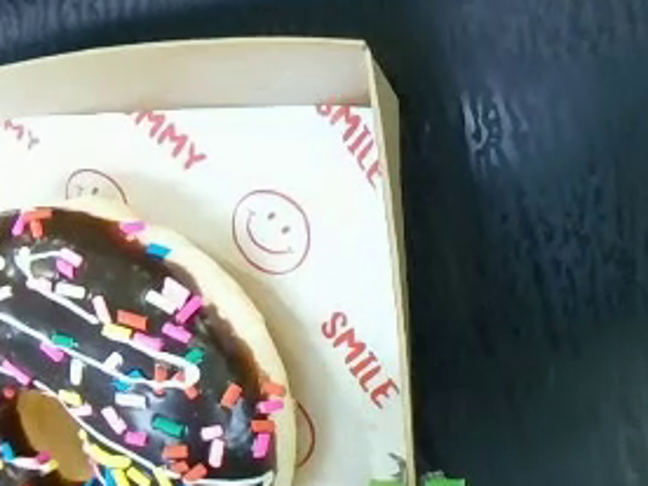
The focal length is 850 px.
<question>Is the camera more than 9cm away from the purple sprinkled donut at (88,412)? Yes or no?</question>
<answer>Yes.</answer>
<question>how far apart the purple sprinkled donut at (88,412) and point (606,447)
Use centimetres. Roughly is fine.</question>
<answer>Approx. 12cm.</answer>
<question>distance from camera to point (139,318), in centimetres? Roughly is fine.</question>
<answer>Approx. 15cm.</answer>
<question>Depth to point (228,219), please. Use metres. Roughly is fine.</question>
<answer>Approx. 0.16m.</answer>
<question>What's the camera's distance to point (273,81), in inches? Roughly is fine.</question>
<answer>Approx. 6in.</answer>
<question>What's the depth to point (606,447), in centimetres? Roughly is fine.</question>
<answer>Approx. 19cm.</answer>
